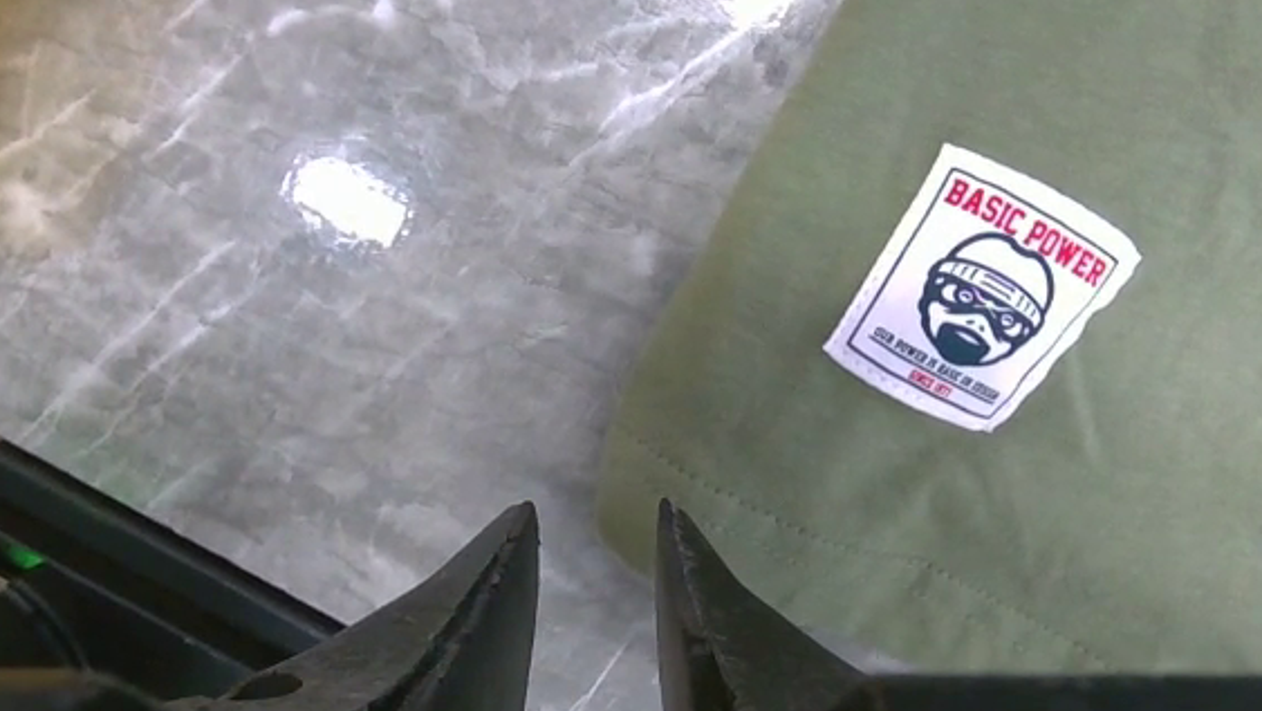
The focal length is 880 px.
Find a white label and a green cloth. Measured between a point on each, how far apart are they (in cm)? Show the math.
White label: pixel (994, 274), depth ≈ 15.8 cm
Green cloth: pixel (1117, 43), depth ≈ 14.9 cm
Difference in the image plane ≈ 4.2 cm
Depth difference = 15.8 − 14.9 = 0.9 cm
Total distance = √(difference in the image plane² + depth difference²) = √(4.2² + 0.9²) = 4.3 cm
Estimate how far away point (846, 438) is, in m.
0.171
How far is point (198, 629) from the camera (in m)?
0.192
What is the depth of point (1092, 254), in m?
0.157
